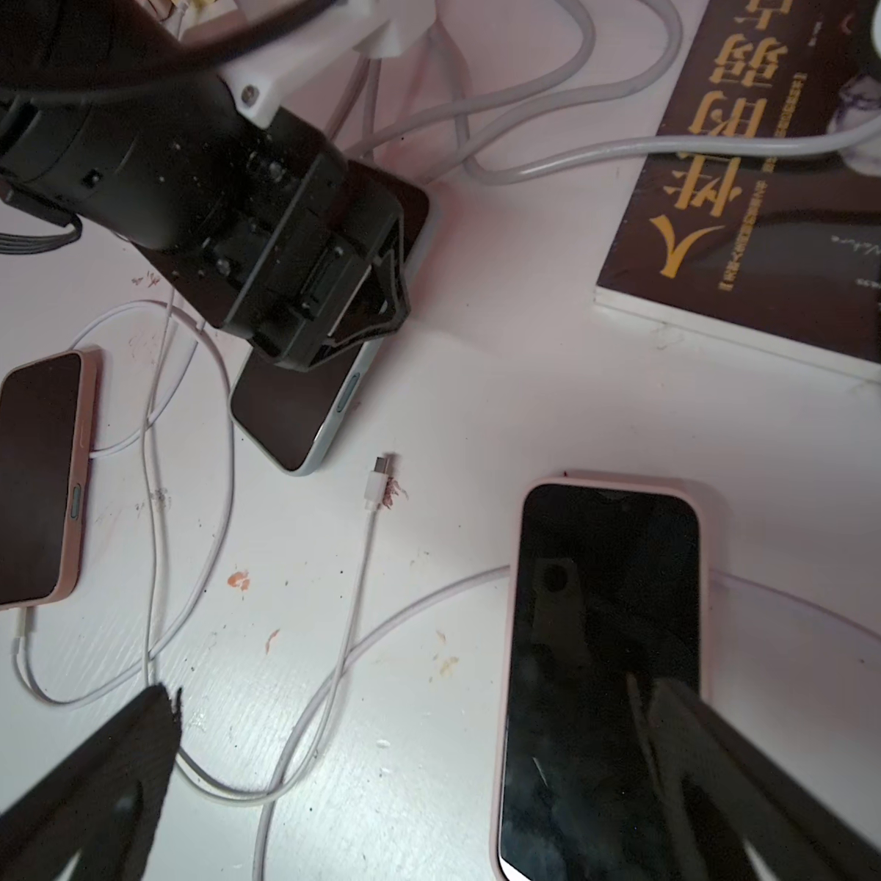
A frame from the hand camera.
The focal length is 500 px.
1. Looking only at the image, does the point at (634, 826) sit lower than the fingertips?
Yes.
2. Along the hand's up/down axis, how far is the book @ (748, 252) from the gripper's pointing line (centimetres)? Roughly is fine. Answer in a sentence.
The gripper's vertical error to the book @ (748, 252), expressed in its own frame, is 6 cm up.
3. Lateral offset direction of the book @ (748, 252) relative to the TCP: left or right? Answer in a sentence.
In this image, the book @ (748, 252) sits on the gripper's right.
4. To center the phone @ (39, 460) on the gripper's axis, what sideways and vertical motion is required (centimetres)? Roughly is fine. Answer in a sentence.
To center the phone @ (39, 460) on the tool axis, the gripper moves 23 cm left and 7 cm down.
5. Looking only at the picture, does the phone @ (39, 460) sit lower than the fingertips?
No.
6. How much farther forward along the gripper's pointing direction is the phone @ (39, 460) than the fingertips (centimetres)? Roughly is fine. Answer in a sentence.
The forward offset of the phone @ (39, 460) from the gripper's fingertips along the approach axis is 20 cm.
